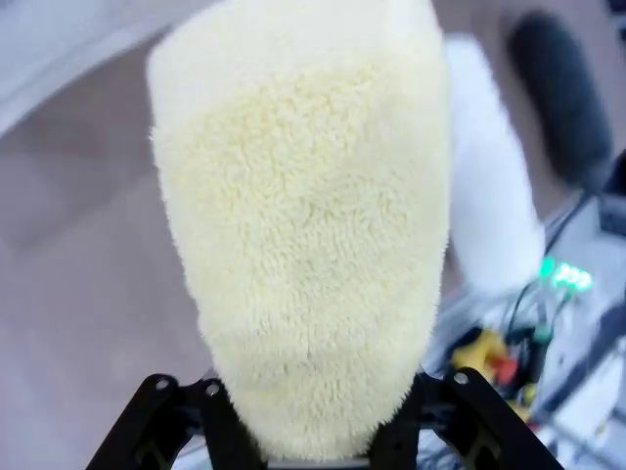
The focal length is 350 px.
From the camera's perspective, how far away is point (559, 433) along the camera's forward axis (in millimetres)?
553

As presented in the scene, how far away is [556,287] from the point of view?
54.7cm

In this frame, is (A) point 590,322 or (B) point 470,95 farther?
(A) point 590,322

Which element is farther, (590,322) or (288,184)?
(590,322)

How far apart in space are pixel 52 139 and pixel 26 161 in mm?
28

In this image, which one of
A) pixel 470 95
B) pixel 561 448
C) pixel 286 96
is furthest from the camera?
pixel 561 448

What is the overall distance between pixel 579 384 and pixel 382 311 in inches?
35.82

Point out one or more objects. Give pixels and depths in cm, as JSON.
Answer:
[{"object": "yellow towel", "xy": [304, 225], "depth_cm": 7.6}]

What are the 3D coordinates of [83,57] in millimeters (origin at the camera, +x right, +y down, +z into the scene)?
(-167, -134, 196)

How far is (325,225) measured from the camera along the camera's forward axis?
77 mm

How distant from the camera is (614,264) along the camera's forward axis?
1.444 ft

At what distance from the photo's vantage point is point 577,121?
0.272 metres

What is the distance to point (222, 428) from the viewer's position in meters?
0.087

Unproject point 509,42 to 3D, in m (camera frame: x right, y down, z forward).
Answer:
(0.217, -0.218, 0.305)

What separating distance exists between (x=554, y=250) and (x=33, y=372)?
30.26 inches

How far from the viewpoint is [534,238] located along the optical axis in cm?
24.4

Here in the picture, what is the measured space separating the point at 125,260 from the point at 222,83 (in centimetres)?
21.5

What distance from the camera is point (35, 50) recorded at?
182 millimetres
